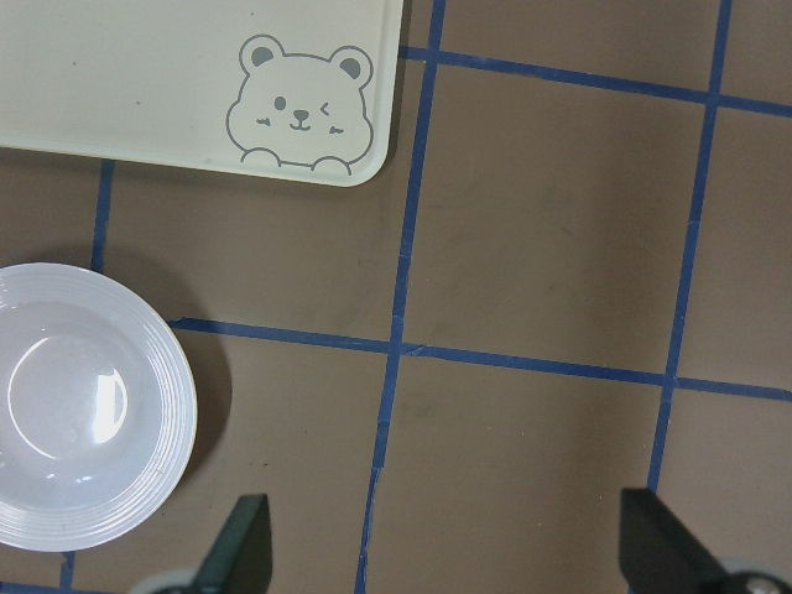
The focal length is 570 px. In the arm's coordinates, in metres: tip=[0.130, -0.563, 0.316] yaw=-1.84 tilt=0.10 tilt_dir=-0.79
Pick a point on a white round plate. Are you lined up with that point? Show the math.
White round plate: at (97, 389)
Going straight down, the gripper lands at: (396, 362)
Error right in the image ≈ -0.244 m
Error up in the image ≈ -0.015 m
Image right, in the arm's axes = (cos(yaw), sin(yaw)) = (cos(-1.84), sin(-1.84)) = (-0.266, -0.964)
Image up, in the arm's axes = (-sin(yaw), cos(yaw)) = (0.964, -0.266)
Move = error right × image right + error up × image up = -0.244 × (-0.266, -0.964) + (-0.015) × (0.964, -0.266) = (0.050, 0.239) m
New position = tip + move = (0.130, -0.563) + (0.050, 0.239) = (0.180, -0.324) m
Distance to move = √(0.050² + 0.239²) = 0.244 m
Lined up (within 0.02 m)? 0.244 ≥ 0.02, so no
